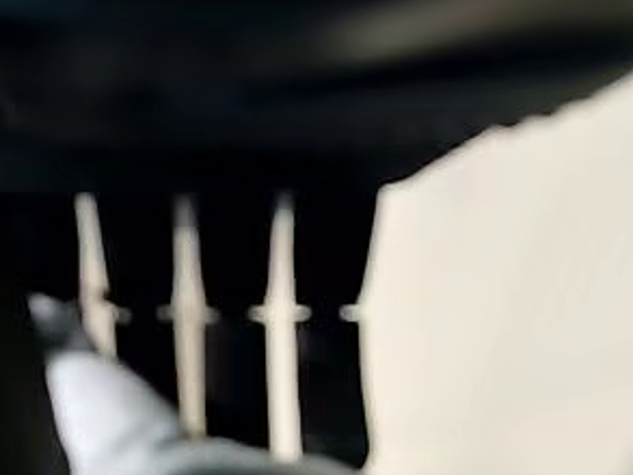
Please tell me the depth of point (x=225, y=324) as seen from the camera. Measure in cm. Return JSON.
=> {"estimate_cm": 11.4}
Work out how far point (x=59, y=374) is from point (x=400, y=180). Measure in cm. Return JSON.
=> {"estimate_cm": 6.1}
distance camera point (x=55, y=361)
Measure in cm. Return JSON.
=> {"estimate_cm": 10.1}
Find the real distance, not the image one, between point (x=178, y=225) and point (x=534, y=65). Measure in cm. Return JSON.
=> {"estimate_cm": 5.8}
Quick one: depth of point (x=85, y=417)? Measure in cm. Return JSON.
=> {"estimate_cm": 9.3}
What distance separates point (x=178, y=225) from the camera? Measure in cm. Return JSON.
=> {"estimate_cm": 10.3}
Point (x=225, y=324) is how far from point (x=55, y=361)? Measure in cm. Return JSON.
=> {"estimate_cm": 3.0}
